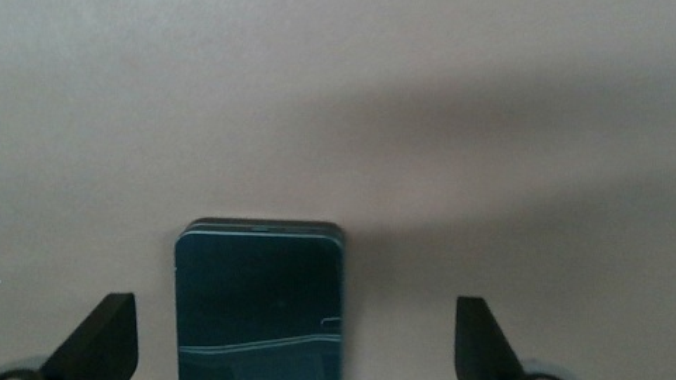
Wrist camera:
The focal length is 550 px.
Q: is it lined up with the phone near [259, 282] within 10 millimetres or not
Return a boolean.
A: false
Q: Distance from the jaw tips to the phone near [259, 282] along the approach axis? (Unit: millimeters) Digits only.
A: 62
